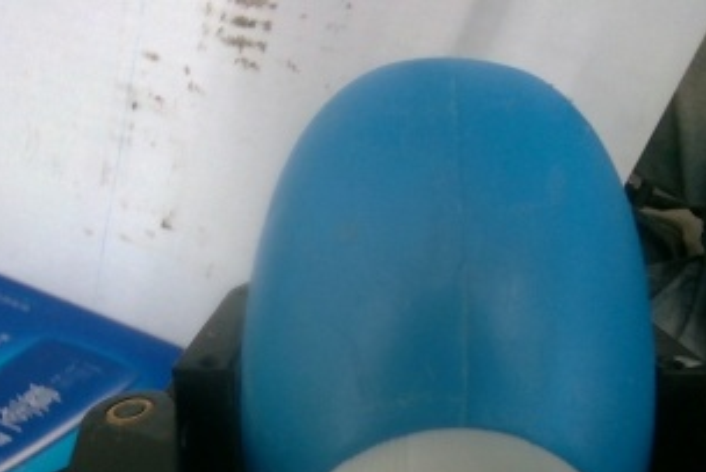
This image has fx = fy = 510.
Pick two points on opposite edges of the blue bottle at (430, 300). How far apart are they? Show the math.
Actual span ≈ 5.9 cm
Opposite edges: (247, 312), (643, 288)
Span in pixels = √((643 − 247)² + (312 − 288)²) = 397 px
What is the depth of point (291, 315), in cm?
7.1
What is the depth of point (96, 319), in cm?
35.5
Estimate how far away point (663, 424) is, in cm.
7.6
